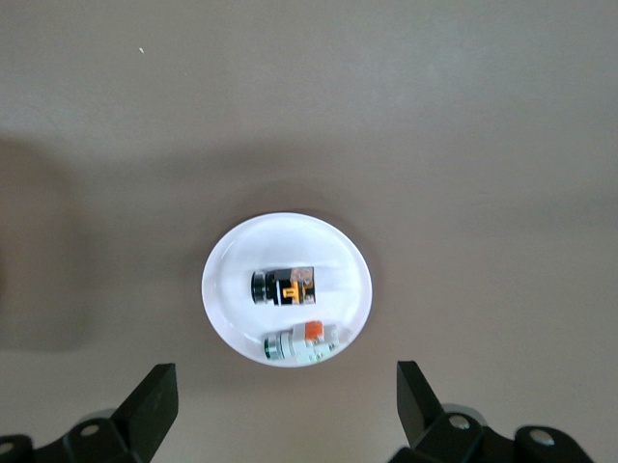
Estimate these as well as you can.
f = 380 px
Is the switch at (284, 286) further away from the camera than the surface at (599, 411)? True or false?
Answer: False
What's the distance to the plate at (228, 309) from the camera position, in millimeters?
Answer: The camera is 426 millimeters from the plate at (228, 309).
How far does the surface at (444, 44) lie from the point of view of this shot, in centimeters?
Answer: That's 34.3 centimeters.
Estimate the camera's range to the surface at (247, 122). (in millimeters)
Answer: Maybe 369 millimeters.
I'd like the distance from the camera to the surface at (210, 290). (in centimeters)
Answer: That's 41.2 centimeters.
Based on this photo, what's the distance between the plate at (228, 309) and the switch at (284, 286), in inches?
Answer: 3.4 inches or so.
